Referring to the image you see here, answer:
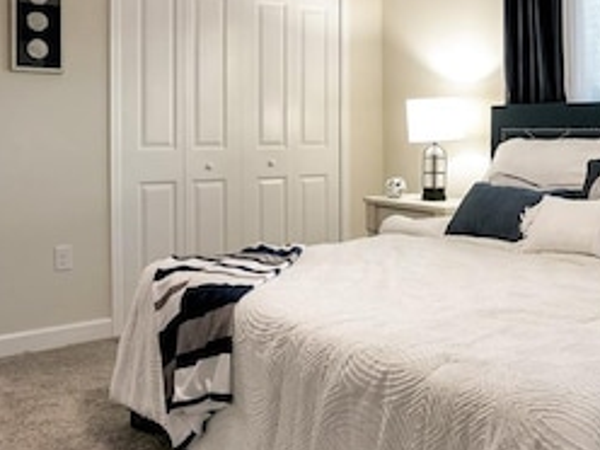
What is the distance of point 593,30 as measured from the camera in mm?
3784

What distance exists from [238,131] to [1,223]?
4.76 feet

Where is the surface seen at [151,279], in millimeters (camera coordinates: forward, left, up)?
(2795, 519, -184)

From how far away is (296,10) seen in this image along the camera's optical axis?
4875 mm

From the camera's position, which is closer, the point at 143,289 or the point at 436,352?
the point at 436,352

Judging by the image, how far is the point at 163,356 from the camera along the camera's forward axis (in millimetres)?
2563

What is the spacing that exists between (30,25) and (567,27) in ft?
9.12

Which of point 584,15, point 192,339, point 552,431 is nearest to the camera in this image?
point 552,431

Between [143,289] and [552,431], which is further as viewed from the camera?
[143,289]

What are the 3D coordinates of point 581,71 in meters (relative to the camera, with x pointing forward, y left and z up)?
(3.79, -1.47, 0.80)

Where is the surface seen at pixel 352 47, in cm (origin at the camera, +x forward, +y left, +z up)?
(514, -37, 123)

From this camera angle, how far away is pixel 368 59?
524cm

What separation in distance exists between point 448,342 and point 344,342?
257 millimetres

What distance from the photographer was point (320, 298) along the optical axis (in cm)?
222

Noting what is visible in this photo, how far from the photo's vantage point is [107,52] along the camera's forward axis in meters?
4.23

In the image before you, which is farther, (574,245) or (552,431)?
(574,245)

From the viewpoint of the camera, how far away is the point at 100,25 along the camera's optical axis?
4.20 meters

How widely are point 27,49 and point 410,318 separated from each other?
9.38 feet

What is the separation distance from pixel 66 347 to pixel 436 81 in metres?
2.71

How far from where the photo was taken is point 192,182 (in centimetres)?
460

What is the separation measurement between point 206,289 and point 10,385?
5.30 feet

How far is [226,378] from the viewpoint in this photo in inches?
88.3

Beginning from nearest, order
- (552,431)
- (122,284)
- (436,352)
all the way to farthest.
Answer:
(552,431) → (436,352) → (122,284)
